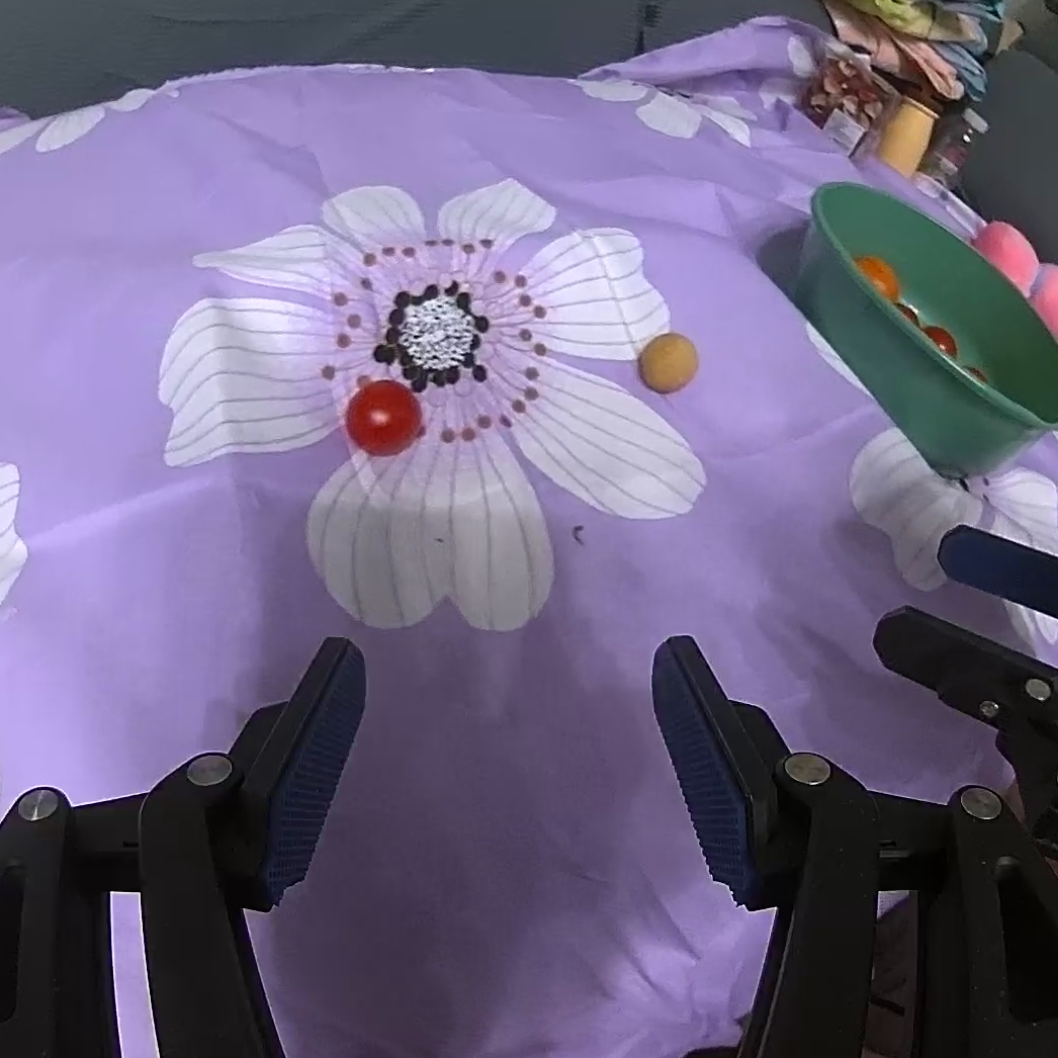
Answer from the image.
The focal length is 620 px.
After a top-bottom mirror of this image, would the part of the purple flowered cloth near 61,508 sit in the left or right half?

left

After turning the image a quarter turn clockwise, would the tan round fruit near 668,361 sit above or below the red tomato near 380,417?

below

